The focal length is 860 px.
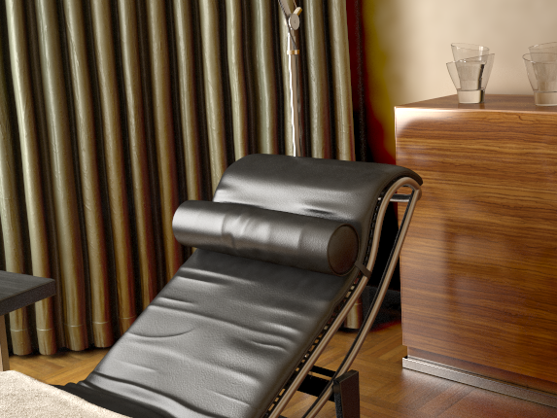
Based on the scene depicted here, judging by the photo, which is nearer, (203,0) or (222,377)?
(222,377)

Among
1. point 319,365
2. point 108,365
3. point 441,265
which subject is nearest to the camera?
point 108,365

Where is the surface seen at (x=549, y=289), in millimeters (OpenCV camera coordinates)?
(797, 235, 2509)

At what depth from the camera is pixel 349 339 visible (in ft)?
10.6

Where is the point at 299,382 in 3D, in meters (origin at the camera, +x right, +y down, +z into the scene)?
(0.05, 0.39, 1.99)

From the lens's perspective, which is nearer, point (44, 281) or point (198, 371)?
point (198, 371)

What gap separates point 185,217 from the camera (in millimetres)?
2375

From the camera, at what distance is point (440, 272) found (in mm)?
2756

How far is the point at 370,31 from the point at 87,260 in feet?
4.54

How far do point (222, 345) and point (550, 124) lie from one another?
1.11 m

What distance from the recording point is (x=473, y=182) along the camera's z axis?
2605 millimetres

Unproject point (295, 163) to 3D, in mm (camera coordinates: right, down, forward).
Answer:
(50, -127, 2406)

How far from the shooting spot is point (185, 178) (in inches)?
131

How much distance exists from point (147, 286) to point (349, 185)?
1.32 m

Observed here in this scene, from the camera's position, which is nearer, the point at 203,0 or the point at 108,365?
the point at 108,365

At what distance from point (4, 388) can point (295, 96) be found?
4.08 feet

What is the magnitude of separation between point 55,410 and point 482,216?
1.42 meters

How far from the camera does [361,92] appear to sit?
3367mm

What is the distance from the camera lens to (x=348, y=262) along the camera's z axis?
2094mm

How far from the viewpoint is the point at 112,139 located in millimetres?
3140

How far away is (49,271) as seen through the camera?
10.5 ft

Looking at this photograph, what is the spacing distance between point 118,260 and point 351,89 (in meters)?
1.11

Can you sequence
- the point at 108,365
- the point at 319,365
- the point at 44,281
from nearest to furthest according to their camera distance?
the point at 108,365 → the point at 44,281 → the point at 319,365
